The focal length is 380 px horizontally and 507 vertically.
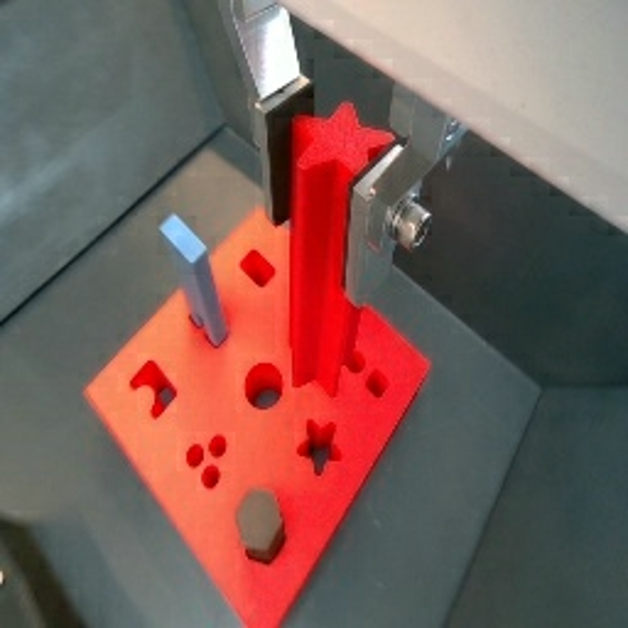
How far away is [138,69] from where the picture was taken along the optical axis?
0.497 m

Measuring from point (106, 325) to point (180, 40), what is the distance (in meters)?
0.312

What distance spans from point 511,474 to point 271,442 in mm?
235

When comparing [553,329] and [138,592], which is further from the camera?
[553,329]

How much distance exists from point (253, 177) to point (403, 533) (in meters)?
0.377

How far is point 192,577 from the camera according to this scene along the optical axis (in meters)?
0.336

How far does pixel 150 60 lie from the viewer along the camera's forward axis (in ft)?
1.656

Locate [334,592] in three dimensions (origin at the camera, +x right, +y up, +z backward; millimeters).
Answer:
(24, -183, -333)

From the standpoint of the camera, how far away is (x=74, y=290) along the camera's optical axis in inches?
17.70

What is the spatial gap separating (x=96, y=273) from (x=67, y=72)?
184 mm

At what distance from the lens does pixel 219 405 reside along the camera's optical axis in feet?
1.135

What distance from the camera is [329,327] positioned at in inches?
6.88

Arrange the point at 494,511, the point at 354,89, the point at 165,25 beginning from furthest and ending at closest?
the point at 165,25, the point at 354,89, the point at 494,511

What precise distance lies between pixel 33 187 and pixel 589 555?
1.988ft

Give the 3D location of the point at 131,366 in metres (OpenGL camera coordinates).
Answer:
(-0.166, -0.037, -0.359)

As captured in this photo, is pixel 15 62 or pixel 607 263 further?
pixel 15 62

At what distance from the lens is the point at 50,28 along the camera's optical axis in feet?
1.462

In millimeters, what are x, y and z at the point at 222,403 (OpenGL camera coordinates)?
(-77, -61, -347)

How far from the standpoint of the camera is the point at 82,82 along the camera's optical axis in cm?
46.3

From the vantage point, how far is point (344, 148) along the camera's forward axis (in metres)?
0.133

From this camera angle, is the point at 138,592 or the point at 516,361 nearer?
the point at 138,592

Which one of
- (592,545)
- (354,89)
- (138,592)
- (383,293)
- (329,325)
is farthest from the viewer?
(383,293)

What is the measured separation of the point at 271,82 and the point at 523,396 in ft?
1.282
